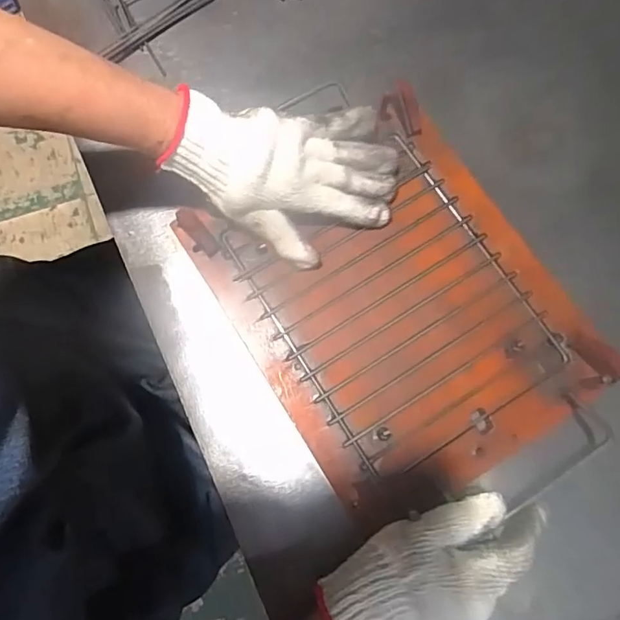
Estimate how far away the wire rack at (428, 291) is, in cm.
42.0
